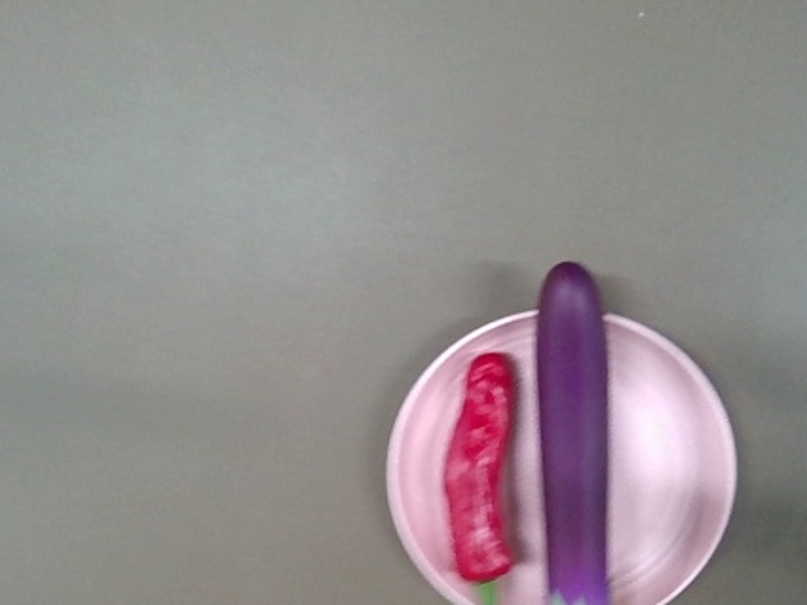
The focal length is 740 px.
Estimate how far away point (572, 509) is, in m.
0.391
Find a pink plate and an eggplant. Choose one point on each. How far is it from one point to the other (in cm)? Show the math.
Pink plate: pixel (673, 442), depth ≈ 43.1 cm
Eggplant: pixel (572, 348), depth ≈ 37.4 cm
Gap across the image ≈ 8.8 cm
Depth gap = 43.1 - 37.4 = 5.7 cm
Distance = √(gap across the image² + depth gap²) = √(8.8² + 5.7²) = 10.5 cm
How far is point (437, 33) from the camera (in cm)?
41.6
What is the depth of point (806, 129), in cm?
40.0
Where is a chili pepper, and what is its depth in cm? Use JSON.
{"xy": [483, 423], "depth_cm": 41.8}
